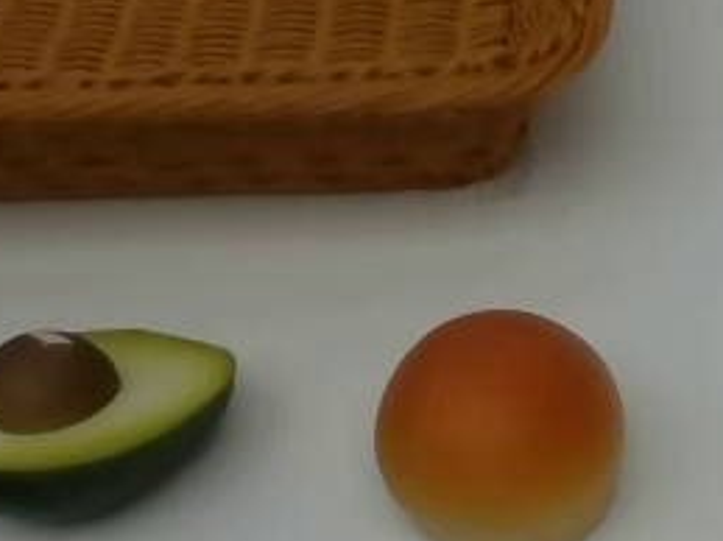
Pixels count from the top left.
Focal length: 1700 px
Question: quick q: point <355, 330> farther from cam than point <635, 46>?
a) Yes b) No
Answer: b

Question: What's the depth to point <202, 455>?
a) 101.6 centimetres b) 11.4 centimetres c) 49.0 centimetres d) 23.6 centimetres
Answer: c

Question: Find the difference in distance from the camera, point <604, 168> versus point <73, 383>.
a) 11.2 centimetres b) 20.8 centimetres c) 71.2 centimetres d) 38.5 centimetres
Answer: a

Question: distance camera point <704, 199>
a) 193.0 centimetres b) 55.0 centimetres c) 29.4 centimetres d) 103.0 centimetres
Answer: b

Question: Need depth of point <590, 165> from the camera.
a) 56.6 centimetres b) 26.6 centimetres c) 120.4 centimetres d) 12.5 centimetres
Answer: a

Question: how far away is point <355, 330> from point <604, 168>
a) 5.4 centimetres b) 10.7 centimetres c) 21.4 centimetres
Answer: b

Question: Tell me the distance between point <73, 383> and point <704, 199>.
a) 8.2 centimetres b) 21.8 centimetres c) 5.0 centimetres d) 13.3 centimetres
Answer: b

